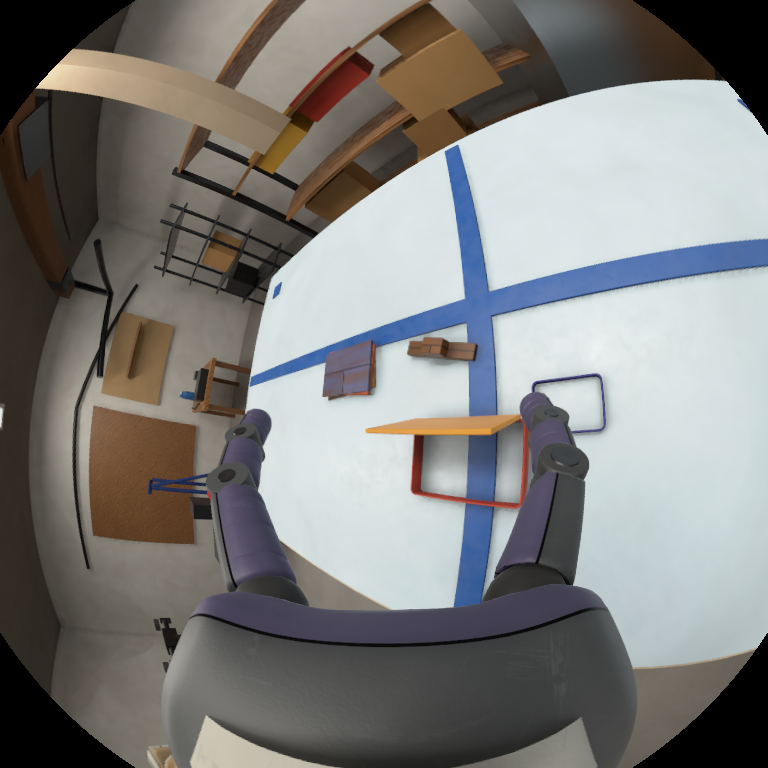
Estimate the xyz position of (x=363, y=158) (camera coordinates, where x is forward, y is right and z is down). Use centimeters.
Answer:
(238.5, -23.2, -255.2)

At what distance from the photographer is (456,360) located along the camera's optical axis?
483mm

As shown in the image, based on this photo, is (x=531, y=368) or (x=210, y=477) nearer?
(x=210, y=477)

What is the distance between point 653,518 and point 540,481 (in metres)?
0.36

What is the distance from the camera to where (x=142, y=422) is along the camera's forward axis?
9.801 feet

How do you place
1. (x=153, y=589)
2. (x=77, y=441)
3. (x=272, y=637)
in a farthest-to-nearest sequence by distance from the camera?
(x=153, y=589)
(x=77, y=441)
(x=272, y=637)

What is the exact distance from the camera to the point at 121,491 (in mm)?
2531

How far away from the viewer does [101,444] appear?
2420 mm

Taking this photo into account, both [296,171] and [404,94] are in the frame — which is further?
[296,171]

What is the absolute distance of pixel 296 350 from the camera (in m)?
0.94

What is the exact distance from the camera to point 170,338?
3.44 metres

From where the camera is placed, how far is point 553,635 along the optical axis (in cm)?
2.2

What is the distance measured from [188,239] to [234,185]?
65.02 inches

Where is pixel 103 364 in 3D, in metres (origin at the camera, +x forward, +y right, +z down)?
(2.398, -3.893, -0.271)

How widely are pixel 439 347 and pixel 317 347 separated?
479 mm

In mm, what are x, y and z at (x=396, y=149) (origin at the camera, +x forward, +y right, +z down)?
(2247, 137, -2563)

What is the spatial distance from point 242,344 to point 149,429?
2.20 metres

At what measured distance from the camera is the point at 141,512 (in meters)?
2.70

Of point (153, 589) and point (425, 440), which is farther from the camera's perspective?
point (153, 589)

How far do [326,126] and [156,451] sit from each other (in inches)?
189.47

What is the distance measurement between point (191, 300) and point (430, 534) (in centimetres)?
502.7

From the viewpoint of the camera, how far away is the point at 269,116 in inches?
33.43

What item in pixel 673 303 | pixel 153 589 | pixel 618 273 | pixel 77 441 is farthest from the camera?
pixel 153 589
